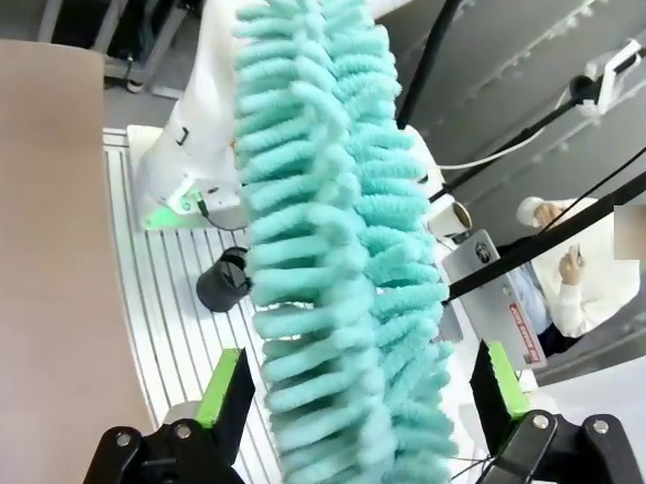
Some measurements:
For pixel (588,212) and pixel (591,152), which is farther from the camera?
pixel (591,152)

Pixel (533,164) is how far from the camera? Use millimeters. Leave out the unit.
2159

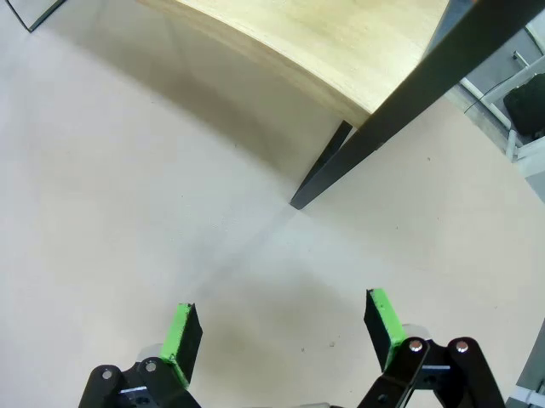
Pixel (247,100) is how far from the camera? Use millimeters. Leave out the unit.
271

